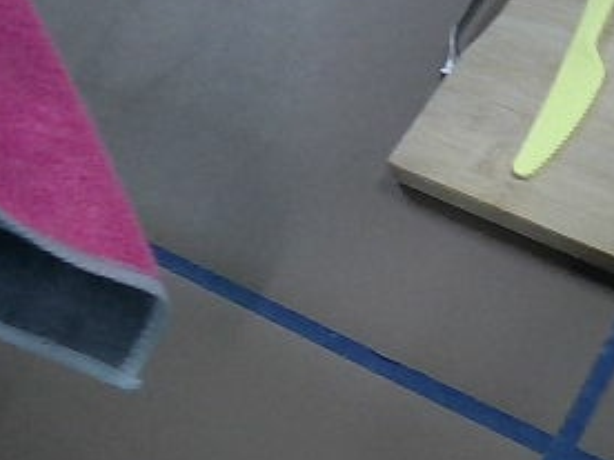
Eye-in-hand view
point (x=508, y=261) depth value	49 centimetres
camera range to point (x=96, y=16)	70 centimetres
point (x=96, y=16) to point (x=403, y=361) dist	35 centimetres
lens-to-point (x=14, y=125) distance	36 centimetres
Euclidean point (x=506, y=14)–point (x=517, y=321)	18 centimetres
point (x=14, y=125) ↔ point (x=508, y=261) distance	24 centimetres
